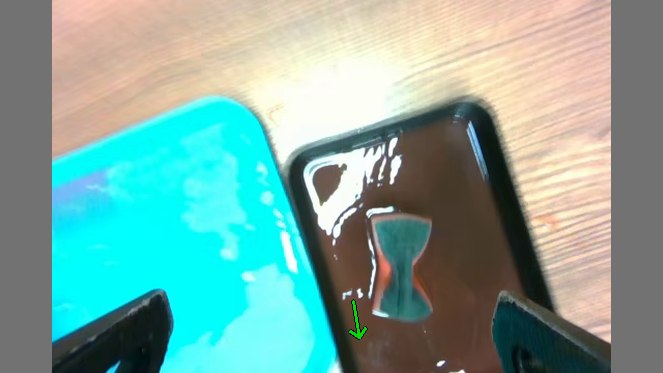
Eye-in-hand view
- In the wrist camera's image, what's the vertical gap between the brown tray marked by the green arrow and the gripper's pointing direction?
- down by 19.6 centimeters
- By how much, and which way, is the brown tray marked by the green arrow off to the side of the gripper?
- right by 2.7 centimeters
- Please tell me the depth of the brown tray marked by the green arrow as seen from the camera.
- approximately 32.3 centimeters
